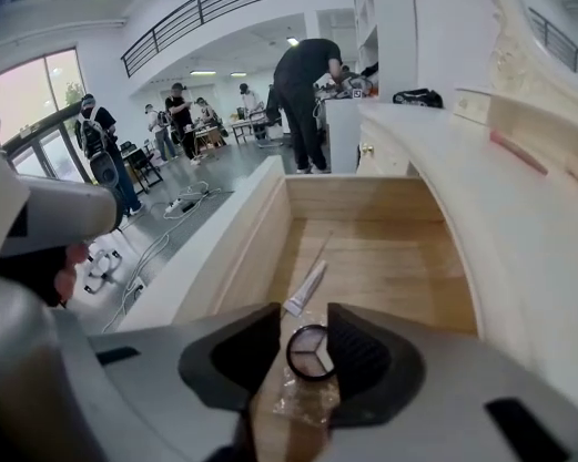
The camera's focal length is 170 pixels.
The white tube @ (307, 289) nearer to the lens than the open drawer @ (354, 199)?

Yes

The round compact @ (312, 352) nearer to the lens than pixel (351, 144)?

Yes

Pixel (455, 174) nearer to the lens than pixel (280, 242)?

Yes

Pixel (407, 196) nearer to the lens than pixel (179, 308)?

No

Pixel (178, 92) nearer to the lens than pixel (286, 254)?

No

